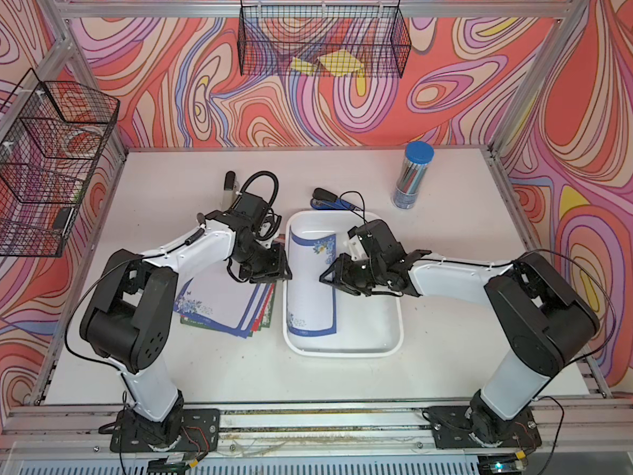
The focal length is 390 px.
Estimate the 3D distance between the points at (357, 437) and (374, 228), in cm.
39.8
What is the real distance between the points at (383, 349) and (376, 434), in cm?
16.0
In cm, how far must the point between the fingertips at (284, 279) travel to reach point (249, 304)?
10.3
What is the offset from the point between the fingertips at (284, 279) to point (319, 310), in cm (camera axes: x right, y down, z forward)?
7.8, 6.6, -1.6
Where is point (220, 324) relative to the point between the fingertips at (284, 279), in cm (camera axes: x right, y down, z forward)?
-14.3, 9.5, -1.7
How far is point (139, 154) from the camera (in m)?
1.246
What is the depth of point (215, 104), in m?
1.149
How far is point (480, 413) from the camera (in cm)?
66.0
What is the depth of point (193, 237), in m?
0.588
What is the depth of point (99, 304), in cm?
48.8
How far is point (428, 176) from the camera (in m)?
0.985
